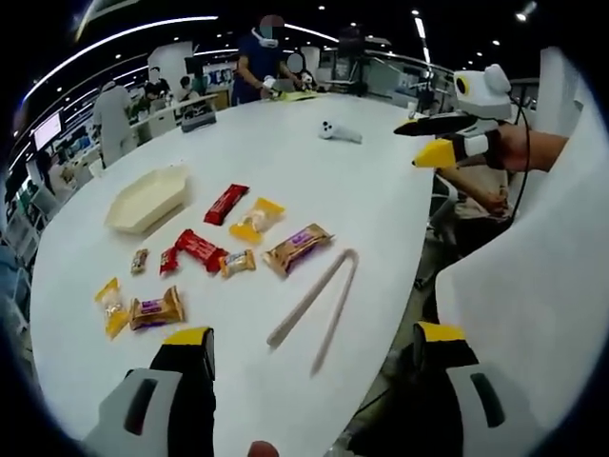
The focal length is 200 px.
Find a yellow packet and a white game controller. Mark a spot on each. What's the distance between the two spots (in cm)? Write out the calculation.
Yellow packet: pixel (259, 219), depth ~ 26.3 cm
White game controller: pixel (330, 130), depth ~ 52.4 cm
Offset across the image ~ 30.5 cm
Depth offset = 52.4 - 26.3 = 26.1 cm
Distance = sqrt(offset across the image**2 + depth offset**2) = sqrt(30.5**2 + 26.1**2) = 40.1 cm
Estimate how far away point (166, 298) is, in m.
0.172
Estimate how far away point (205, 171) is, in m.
0.401
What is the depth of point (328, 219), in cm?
29.3
